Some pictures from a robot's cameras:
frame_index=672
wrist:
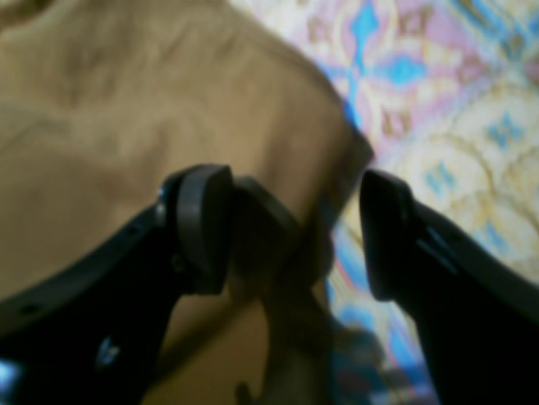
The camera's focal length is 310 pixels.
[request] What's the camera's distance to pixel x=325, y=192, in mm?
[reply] 119 millimetres
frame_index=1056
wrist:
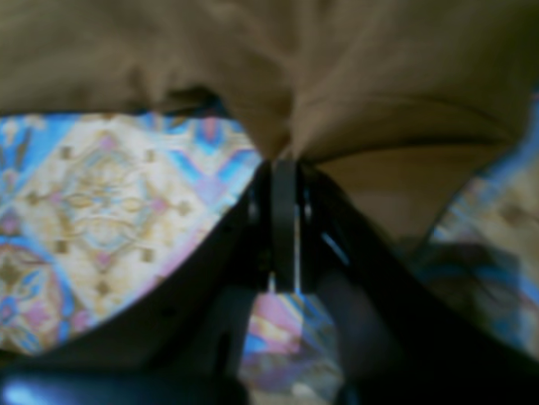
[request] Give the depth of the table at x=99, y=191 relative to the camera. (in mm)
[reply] 173 millimetres
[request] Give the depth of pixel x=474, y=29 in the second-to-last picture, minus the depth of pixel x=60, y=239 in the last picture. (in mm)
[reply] -59 millimetres
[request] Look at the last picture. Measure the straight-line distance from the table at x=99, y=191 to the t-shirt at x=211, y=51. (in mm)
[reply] 95 millimetres
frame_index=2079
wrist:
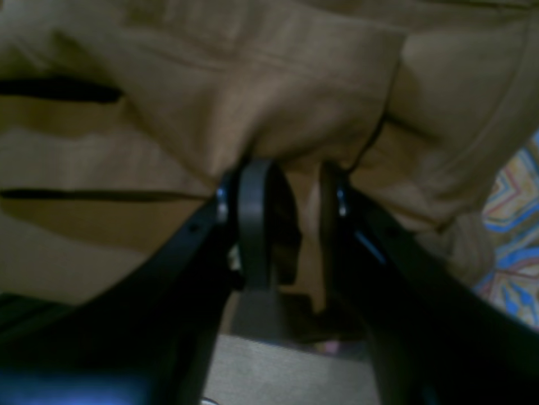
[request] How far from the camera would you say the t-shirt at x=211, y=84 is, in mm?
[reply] 109 millimetres
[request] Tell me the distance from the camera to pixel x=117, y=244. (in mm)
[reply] 123 millimetres
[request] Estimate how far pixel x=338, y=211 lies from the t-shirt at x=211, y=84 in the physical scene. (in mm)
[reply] 62 millimetres
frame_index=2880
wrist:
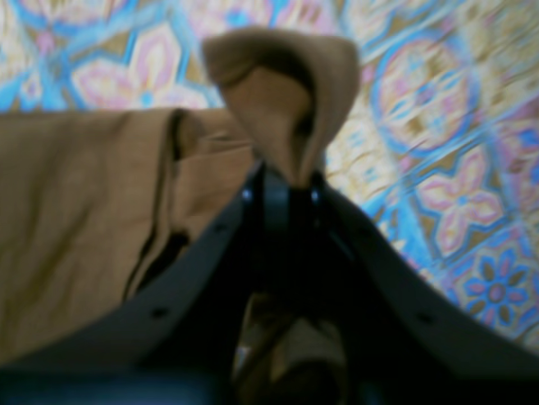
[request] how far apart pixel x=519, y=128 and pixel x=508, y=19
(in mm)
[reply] 86 millimetres
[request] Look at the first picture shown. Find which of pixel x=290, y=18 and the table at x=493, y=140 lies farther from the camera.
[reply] pixel x=290, y=18
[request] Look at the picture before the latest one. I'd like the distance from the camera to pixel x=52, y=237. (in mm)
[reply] 125 millimetres
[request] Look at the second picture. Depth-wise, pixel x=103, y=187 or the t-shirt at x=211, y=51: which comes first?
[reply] the t-shirt at x=211, y=51
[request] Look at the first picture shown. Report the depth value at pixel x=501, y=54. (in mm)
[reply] 114 millimetres
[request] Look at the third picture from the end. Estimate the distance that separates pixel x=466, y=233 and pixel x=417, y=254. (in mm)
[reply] 23 millimetres
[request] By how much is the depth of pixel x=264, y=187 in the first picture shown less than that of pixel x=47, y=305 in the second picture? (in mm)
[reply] 60 millimetres
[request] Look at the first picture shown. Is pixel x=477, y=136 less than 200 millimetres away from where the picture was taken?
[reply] yes
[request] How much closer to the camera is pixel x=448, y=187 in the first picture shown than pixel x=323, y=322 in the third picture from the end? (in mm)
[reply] 27 millimetres
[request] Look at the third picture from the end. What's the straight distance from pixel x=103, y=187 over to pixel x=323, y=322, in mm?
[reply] 135 millimetres
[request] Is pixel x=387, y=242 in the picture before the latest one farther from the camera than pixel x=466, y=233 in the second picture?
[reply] no
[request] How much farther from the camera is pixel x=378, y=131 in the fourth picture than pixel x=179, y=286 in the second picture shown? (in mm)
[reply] 159 millimetres
